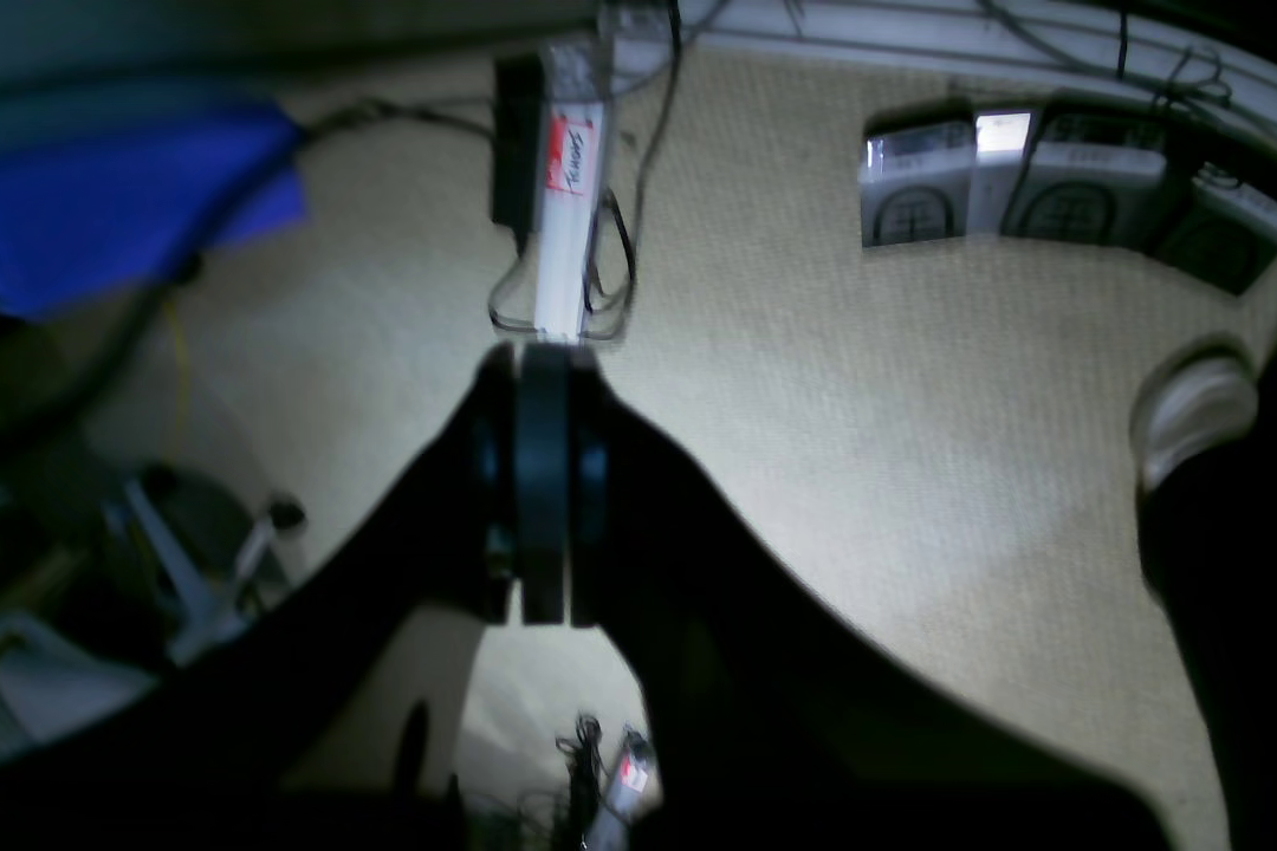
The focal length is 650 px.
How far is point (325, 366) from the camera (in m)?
1.167
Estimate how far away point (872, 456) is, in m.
0.815
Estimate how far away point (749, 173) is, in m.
0.710
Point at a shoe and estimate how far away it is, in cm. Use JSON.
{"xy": [1198, 400], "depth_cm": 60.9}
